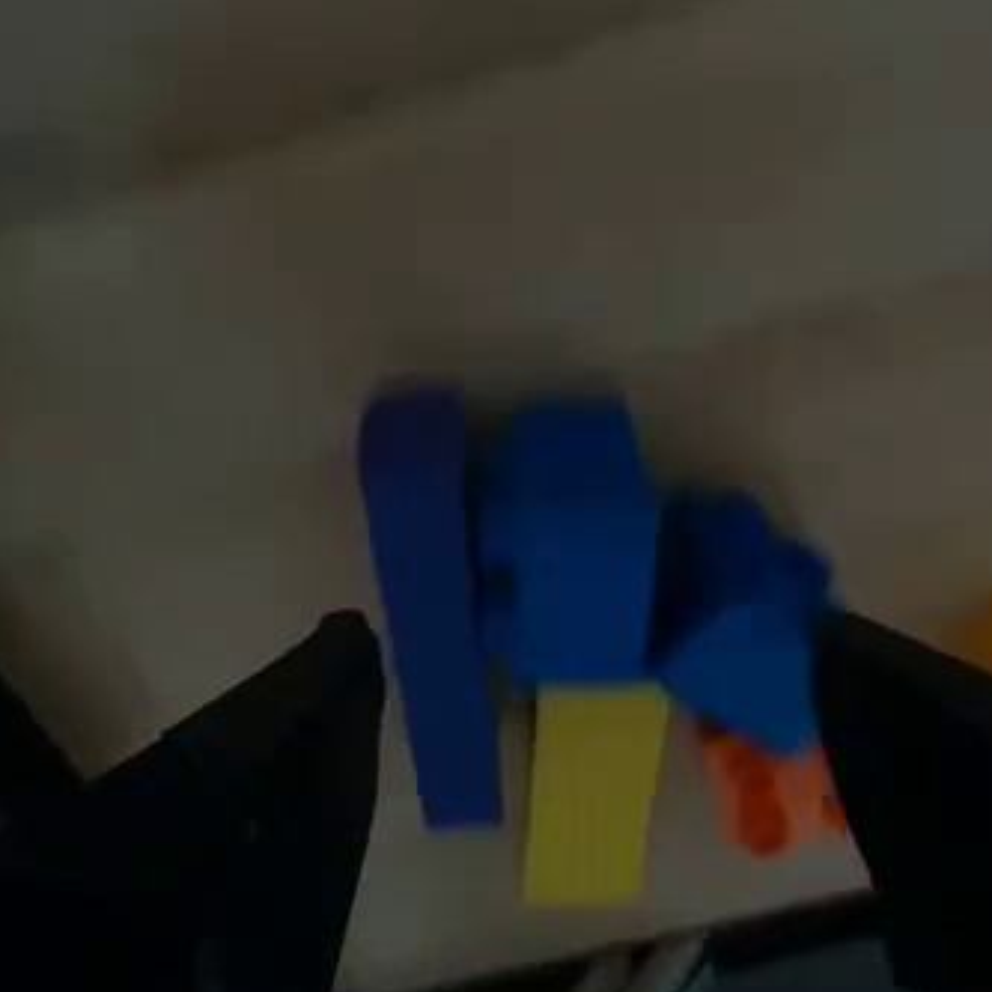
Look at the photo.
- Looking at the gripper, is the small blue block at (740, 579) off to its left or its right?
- right
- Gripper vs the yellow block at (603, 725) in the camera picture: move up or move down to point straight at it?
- down
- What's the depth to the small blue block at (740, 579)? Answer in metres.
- roughly 0.147 m
